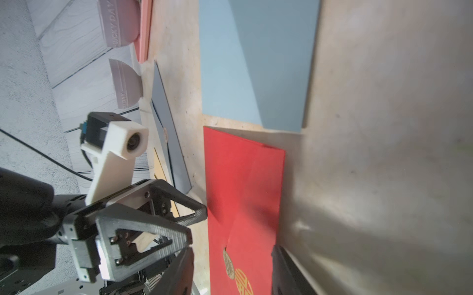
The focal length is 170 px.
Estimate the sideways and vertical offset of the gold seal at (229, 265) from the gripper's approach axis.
4 mm to the left, 67 mm down.

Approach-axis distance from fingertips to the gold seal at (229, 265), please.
Approx. 34 mm.

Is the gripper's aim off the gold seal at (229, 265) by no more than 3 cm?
No.

